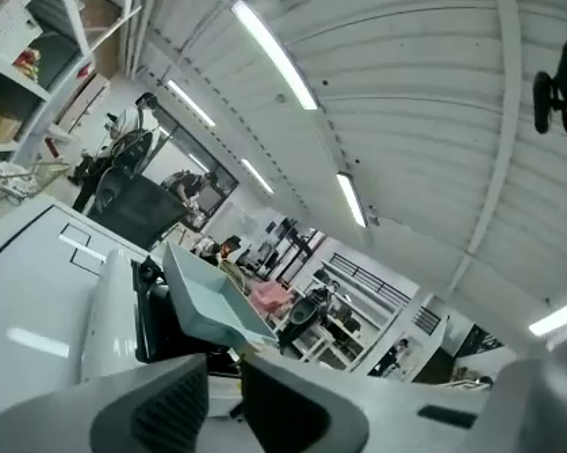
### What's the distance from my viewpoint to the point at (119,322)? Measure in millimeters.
Roughly 145 millimeters.

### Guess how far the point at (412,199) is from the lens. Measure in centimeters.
284.0 centimeters, roughly.

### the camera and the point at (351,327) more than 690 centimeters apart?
No.

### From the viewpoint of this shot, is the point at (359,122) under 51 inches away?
No.

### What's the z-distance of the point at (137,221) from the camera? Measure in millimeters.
Depth: 1186 millimeters.

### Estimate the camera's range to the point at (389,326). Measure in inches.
The point at (389,326) sits about 134.6 inches away.

